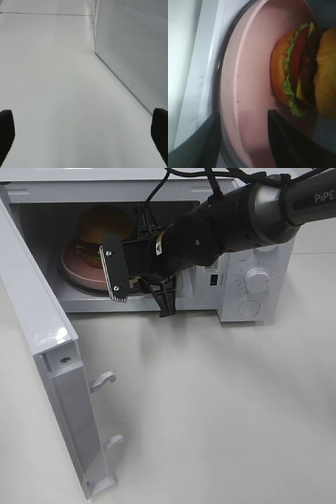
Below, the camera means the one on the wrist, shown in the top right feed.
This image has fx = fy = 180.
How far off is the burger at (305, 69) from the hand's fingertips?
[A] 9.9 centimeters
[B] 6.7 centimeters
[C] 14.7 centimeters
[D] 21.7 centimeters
A

